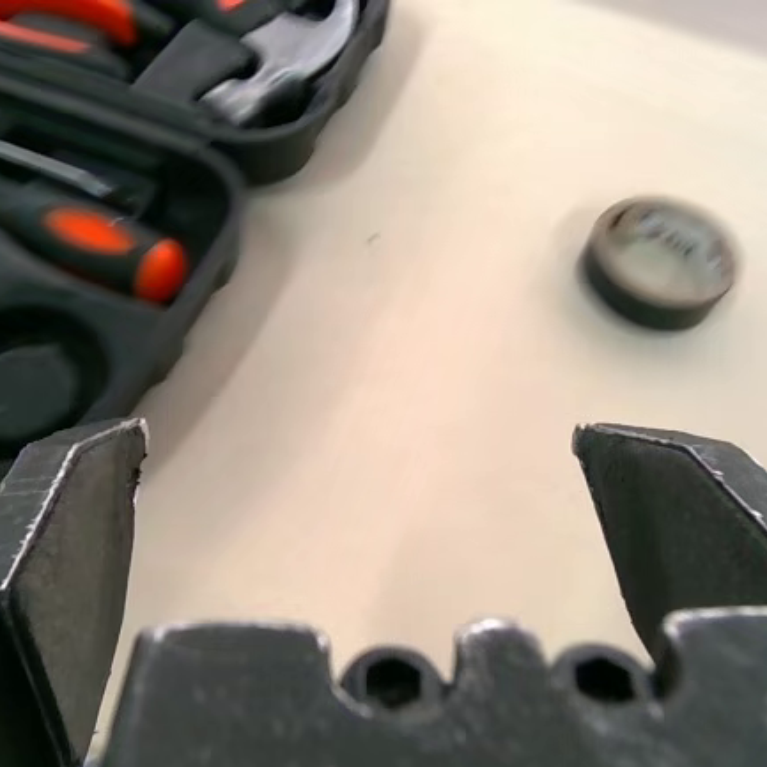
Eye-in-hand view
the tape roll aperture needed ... 53 mm
